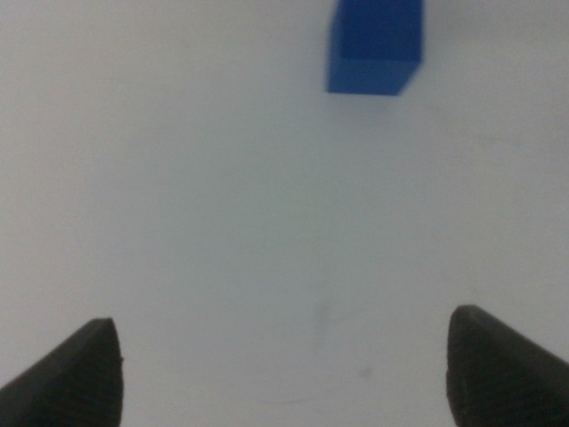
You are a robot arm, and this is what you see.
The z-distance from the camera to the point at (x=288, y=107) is 35.7 cm.
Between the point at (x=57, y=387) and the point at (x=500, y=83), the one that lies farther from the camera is the point at (x=500, y=83).
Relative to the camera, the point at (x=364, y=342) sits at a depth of 33.2 cm.
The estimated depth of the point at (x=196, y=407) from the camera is 32.2 cm.
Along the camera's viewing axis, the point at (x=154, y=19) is 36.6 cm out.
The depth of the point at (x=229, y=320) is 33.1 cm.
